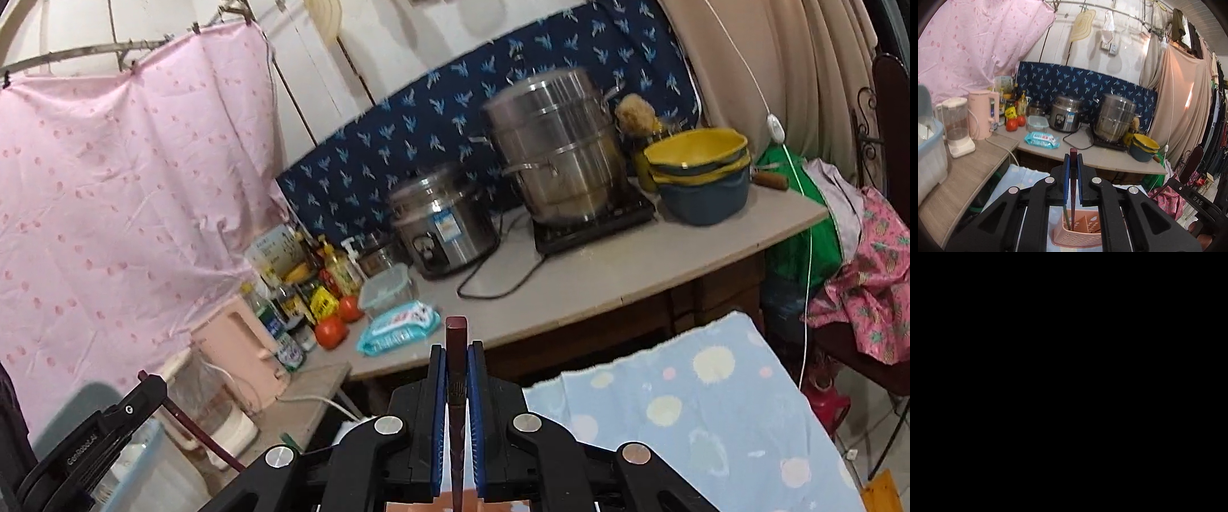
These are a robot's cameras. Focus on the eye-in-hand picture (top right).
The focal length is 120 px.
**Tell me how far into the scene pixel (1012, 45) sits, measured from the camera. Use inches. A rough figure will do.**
Somewhere near 28in.

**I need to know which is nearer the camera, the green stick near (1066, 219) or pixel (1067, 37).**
Should be the green stick near (1066, 219).

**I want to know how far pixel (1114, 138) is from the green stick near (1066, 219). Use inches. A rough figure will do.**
Just about 28in.

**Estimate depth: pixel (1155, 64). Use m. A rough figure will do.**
0.89m from the camera.

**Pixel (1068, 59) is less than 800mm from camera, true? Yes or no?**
No.

